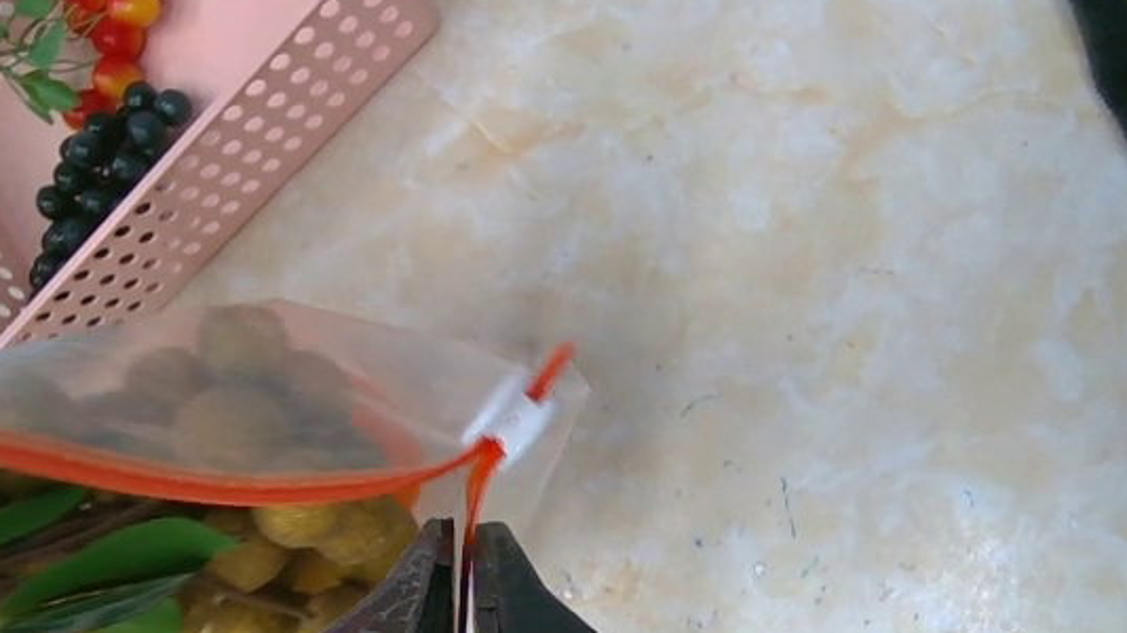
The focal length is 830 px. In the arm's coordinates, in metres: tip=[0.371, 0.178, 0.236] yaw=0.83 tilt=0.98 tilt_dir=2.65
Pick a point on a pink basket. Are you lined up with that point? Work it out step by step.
Pink basket: pixel (283, 83)
Going straight down, the gripper lands at: (649, 495)
Offset right in the picture ≈ -0.143 m
Offset up in the picture ≈ 0.174 m
Picture right, in the arm's axes = (cos(yaw), sin(yaw)) = (cos(0.83), sin(0.83)) = (0.675, 0.738)
Picture up, in the arm's axes = (-sin(yaw), cos(yaw)) = (-0.738, 0.675)
Move = offset right × picture right + offset up × picture up = -0.143 × (0.675, 0.738) + 0.174 × (-0.738, 0.675) = (-0.225, 0.012) m
Target = tip + move = (0.371, 0.178) + (-0.225, 0.012) = (0.146, 0.190) m
Distance to move = √((-0.225)² + 0.012²) = 0.225 m
Lined up (within 0.02 m)? 0.225 ≥ 0.02, so no
